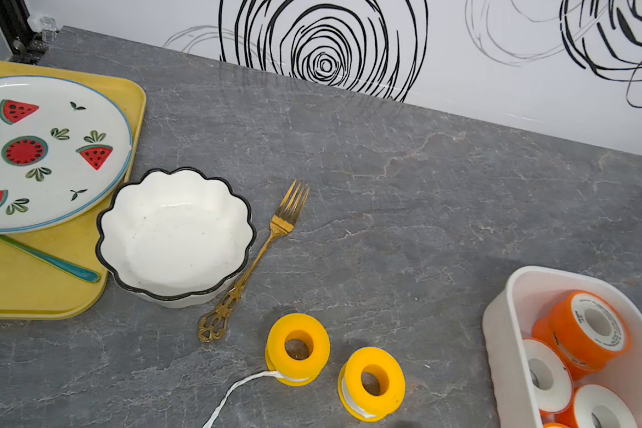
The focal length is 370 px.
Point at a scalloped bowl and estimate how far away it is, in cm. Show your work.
Location: (176, 230)
Edge pixels: (124, 185), (223, 284)
Apparent size = sqrt((223 - 124)^2 + (284 - 185)^2) = 140 px
Physical size ≈ 13.2 cm
Distance = focal length * physical size / apparent size = 370 * 13.2 / 140 = 34.9 cm
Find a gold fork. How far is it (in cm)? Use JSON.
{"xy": [282, 223], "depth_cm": 42.6}
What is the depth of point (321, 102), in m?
0.559
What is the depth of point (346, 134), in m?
0.535
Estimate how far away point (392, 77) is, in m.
0.602
